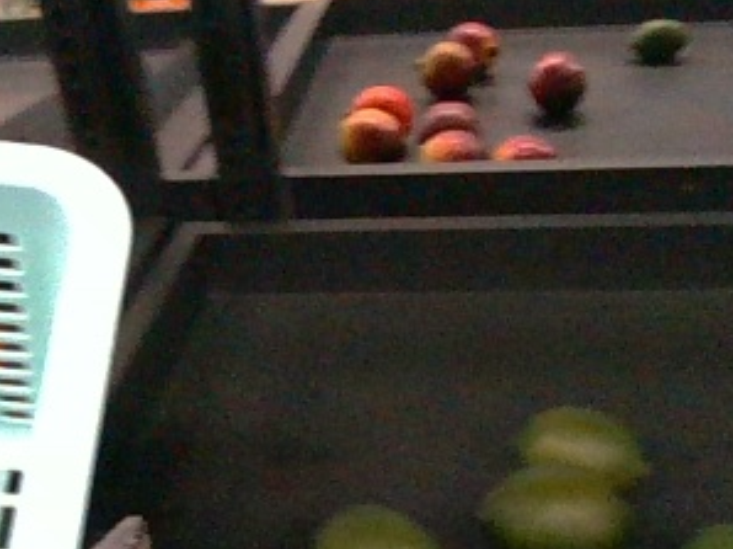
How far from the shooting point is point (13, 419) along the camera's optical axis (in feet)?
1.549

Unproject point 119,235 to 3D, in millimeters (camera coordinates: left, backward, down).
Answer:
(82, -327, -13)

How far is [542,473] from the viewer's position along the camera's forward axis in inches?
25.81

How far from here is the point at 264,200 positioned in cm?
96.1

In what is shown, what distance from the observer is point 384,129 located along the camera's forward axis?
116.5 cm

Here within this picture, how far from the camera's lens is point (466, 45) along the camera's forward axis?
1.439 m

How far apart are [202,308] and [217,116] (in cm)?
18.3

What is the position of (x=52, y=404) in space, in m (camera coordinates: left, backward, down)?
(0.095, -0.293, 0.040)

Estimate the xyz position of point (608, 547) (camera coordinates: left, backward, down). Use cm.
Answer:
(-15.5, -62.1, 17.5)

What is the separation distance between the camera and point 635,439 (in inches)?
28.84

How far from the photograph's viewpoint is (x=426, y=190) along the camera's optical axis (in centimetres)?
101.6

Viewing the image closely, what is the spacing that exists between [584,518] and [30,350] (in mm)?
373

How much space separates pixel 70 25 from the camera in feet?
2.979

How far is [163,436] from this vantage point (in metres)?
0.781
